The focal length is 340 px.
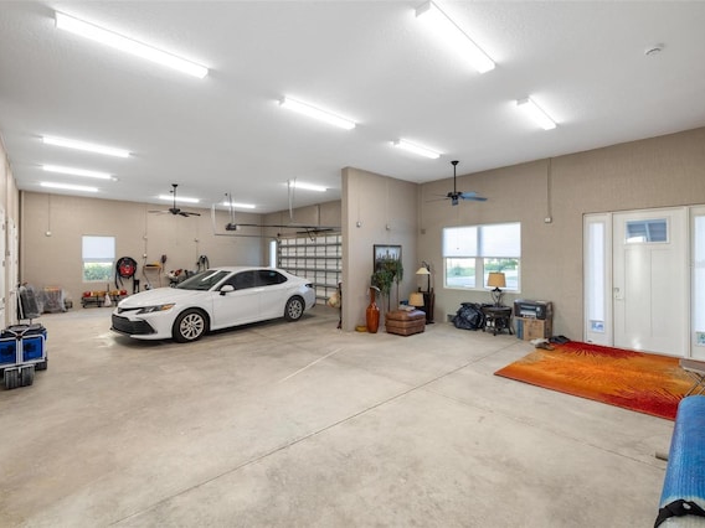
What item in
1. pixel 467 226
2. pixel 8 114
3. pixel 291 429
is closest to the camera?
pixel 291 429

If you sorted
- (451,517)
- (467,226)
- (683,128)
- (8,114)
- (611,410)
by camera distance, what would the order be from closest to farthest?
(451,517), (611,410), (8,114), (683,128), (467,226)

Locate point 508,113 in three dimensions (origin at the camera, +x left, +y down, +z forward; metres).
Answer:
(-2.01, -1.95, 4.48)

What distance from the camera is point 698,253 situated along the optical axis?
5.18 m

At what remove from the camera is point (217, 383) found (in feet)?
12.6

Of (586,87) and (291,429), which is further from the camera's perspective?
(586,87)

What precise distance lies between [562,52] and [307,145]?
11.7ft

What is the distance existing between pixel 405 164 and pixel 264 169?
9.46 ft

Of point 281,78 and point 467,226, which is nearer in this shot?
point 281,78

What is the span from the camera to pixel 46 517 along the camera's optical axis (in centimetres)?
180

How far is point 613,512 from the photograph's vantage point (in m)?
2.03

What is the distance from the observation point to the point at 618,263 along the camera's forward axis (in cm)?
584

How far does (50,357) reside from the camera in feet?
15.4

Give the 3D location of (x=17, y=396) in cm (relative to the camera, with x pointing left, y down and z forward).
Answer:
(349, 138, 335)

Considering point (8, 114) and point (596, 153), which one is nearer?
point (8, 114)

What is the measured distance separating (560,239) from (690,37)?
378 cm

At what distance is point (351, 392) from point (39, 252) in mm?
9932

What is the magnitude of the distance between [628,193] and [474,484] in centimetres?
565

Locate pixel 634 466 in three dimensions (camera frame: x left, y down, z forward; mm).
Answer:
(-1979, 1427, 2479)

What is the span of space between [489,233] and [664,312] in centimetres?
303

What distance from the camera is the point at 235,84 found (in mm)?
3586

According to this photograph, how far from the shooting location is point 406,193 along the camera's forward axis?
8191 mm

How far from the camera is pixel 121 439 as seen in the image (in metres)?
2.61
